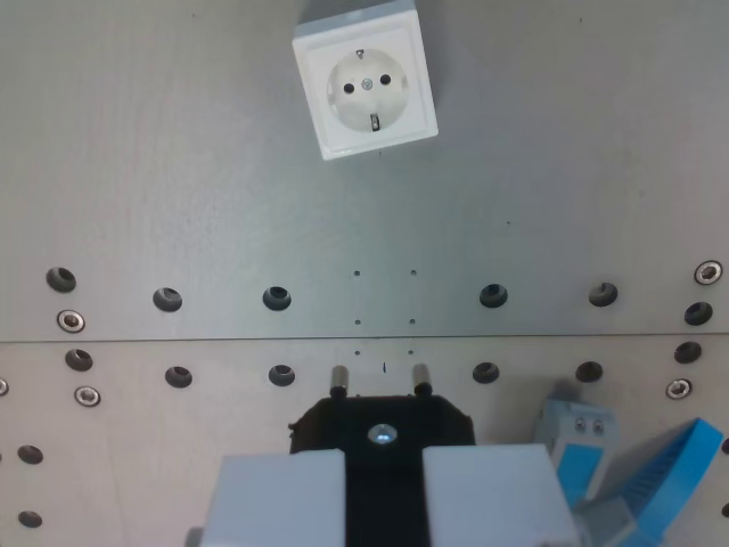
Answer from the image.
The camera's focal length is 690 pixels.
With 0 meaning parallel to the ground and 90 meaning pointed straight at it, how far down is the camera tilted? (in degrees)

62°

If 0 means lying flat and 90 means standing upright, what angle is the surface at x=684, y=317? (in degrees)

0°

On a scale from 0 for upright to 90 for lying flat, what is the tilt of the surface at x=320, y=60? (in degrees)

89°

